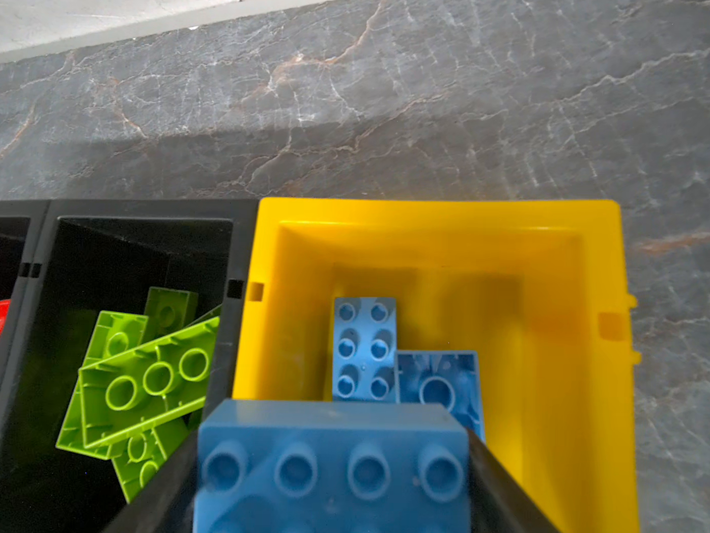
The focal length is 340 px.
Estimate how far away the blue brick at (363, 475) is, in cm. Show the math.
True size: about 5.3 cm
Opposite edges: (200, 475), (466, 475)
Apparent size = 466 - 200 = 266 px
Depth = focal length * true size / apparent size = 340 * 5.3 / 266 = 6.8 cm
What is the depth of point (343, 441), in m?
0.069
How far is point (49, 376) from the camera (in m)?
0.164
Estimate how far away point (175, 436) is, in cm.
16.6
